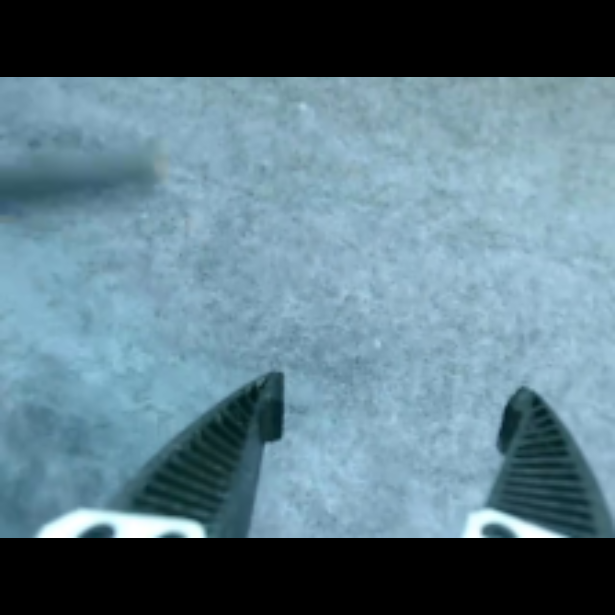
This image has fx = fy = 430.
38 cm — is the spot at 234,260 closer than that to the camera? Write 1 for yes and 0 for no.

1

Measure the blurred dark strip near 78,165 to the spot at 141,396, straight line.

Roughly 9.8 cm.

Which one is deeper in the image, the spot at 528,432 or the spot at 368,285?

The spot at 368,285 is more distant.

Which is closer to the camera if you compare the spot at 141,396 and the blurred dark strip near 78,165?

The spot at 141,396 is closer to the camera.

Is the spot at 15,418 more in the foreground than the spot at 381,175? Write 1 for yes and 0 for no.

1

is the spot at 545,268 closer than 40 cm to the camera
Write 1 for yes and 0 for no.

1

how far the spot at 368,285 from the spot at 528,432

Looks like 8.6 cm.

